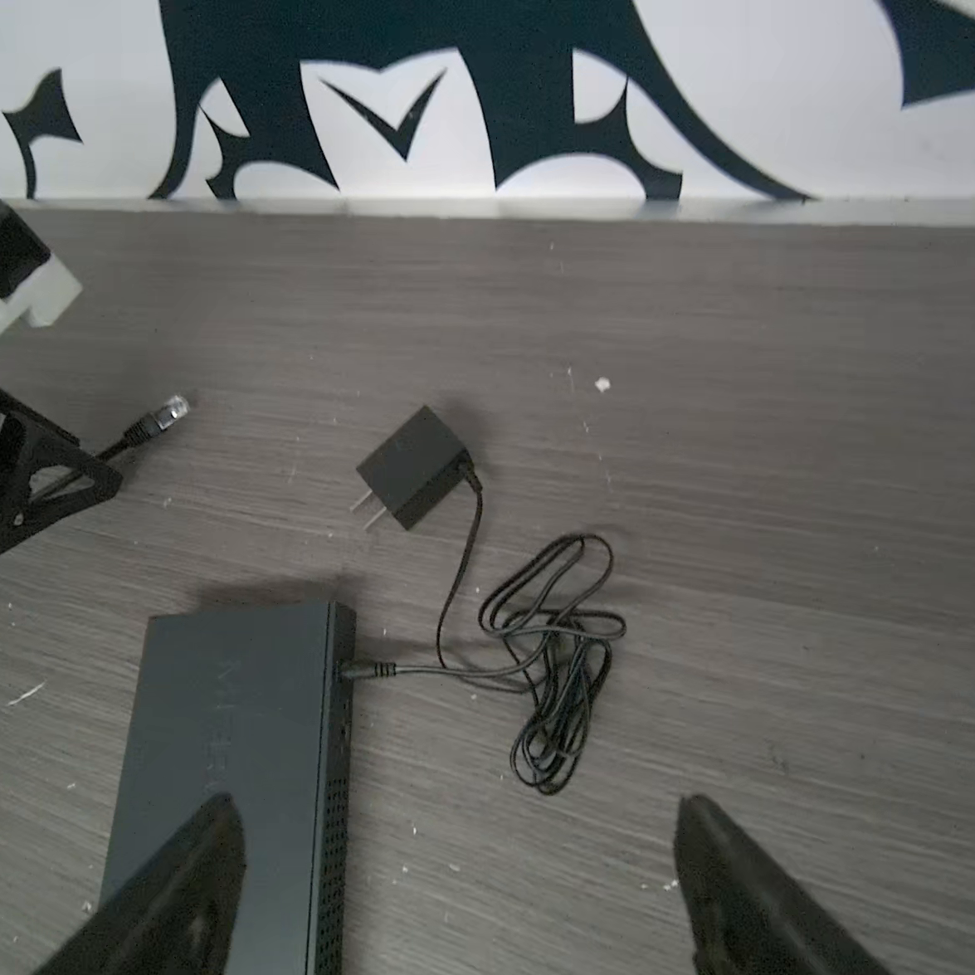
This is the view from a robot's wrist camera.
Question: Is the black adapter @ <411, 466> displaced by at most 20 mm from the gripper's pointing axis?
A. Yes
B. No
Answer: B.

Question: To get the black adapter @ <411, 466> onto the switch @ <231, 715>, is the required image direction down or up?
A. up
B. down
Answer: B.

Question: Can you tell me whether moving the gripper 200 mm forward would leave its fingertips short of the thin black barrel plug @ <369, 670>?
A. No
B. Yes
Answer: A.

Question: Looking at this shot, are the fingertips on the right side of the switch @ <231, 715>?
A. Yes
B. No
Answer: A.

